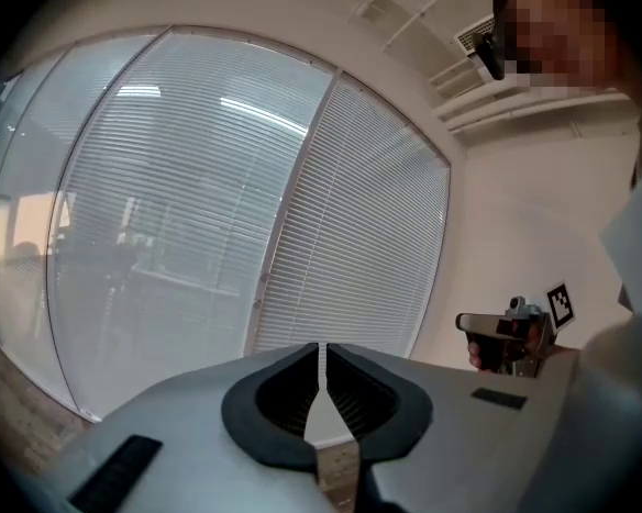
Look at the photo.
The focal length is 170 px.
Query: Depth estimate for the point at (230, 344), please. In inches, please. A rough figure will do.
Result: 23 in
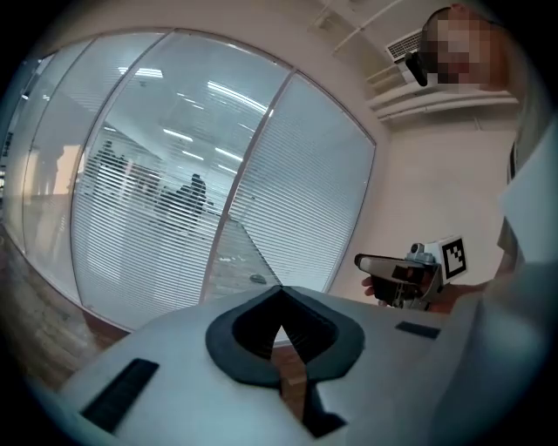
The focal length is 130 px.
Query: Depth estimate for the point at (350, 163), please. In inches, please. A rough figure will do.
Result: 41 in
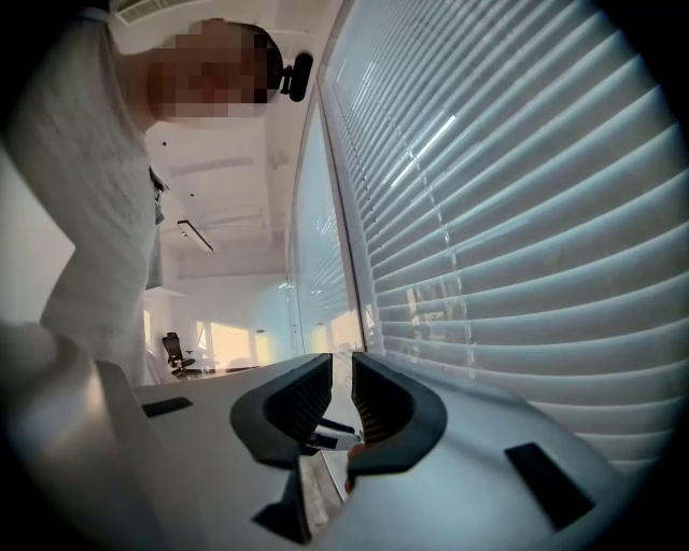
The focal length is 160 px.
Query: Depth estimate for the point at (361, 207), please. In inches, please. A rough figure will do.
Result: 11 in
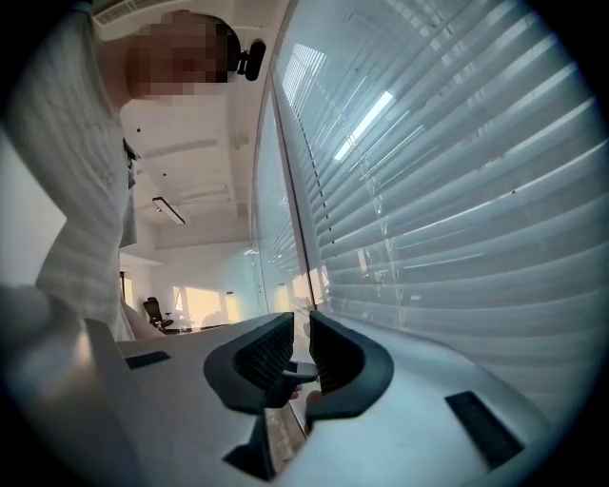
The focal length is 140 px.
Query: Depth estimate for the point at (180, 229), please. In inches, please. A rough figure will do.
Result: 150 in
